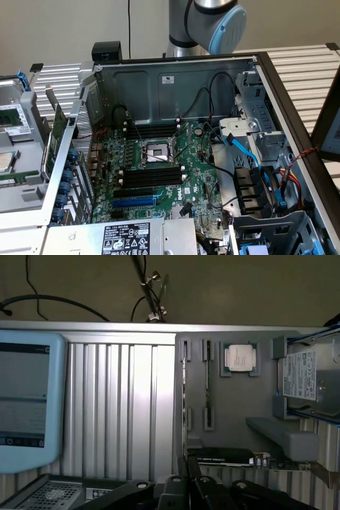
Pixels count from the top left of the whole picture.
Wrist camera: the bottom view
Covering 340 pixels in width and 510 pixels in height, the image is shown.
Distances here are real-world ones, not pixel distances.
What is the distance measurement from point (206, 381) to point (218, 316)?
98.2 centimetres

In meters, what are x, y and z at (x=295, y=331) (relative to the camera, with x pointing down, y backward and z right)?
(-0.089, -0.344, 0.208)

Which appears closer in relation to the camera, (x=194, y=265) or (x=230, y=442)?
(x=230, y=442)

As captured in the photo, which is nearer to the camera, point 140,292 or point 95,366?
point 95,366

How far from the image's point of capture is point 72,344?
0.360 metres

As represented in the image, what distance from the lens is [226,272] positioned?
1.206 m

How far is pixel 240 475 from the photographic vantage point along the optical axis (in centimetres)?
35.9

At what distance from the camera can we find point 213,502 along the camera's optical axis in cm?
8.2

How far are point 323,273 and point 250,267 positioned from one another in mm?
420

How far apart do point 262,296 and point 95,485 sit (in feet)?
4.223

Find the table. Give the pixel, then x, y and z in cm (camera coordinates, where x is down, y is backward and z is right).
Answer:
(122,410), at (4.3, -36.2, -8.1)

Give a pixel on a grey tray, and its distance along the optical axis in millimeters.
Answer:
(240, 406), 349 millimeters

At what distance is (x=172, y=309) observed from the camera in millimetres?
1210

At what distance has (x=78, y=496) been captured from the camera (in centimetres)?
32.5

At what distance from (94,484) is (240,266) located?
1.324 metres

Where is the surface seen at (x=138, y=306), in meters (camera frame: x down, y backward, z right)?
(-0.455, -1.205, -0.177)

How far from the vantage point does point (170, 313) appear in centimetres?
121.0

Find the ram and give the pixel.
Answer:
(184, 388)

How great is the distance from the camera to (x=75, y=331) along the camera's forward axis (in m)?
0.365
